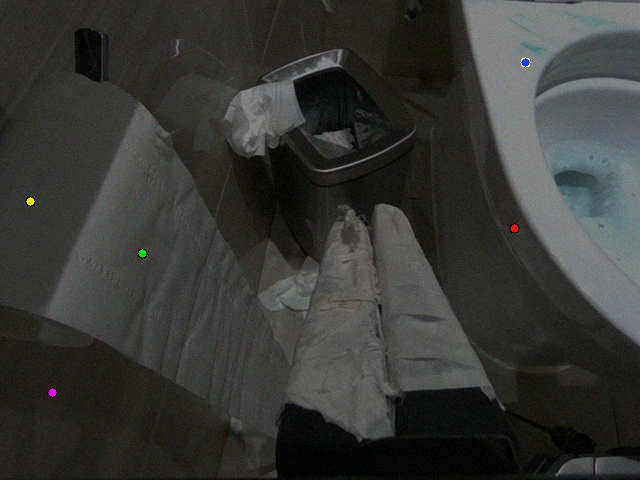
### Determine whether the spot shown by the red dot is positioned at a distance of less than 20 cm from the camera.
No

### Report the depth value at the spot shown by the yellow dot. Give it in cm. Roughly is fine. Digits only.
16

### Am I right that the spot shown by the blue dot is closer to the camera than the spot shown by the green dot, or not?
No

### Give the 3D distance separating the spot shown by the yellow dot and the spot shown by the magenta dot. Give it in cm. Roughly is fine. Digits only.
19

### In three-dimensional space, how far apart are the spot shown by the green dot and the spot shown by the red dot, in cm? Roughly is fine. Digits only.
32

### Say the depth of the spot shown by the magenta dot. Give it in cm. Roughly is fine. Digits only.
29

